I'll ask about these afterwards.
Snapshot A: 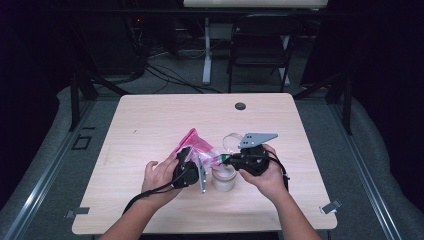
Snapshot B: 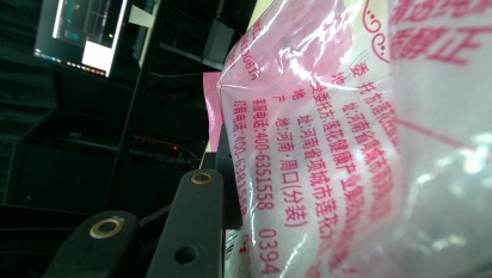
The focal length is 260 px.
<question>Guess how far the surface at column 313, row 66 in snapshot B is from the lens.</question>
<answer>9.7cm</answer>
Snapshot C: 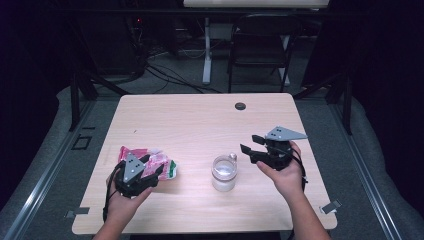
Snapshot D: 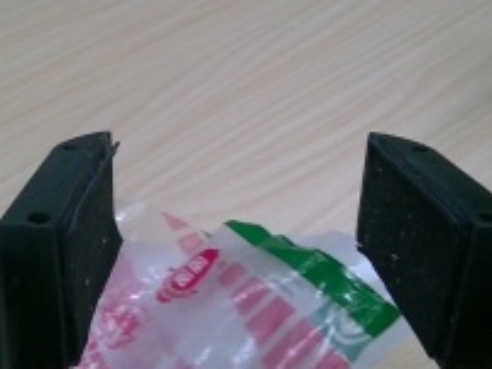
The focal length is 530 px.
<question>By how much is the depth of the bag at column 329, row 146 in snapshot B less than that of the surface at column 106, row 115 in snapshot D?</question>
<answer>24.4cm</answer>
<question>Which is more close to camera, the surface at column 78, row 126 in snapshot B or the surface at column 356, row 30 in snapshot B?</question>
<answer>The surface at column 356, row 30 in snapshot B</answer>
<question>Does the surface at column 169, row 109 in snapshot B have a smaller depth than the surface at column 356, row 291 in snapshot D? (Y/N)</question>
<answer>N</answer>
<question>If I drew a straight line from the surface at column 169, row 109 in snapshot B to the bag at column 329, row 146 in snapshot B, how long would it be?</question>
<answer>166.3cm</answer>
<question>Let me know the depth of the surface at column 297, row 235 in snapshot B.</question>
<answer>6.7cm</answer>
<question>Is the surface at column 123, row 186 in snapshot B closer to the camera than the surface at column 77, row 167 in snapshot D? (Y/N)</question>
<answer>N</answer>
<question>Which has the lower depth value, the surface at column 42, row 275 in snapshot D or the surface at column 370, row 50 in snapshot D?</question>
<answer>The surface at column 42, row 275 in snapshot D</answer>
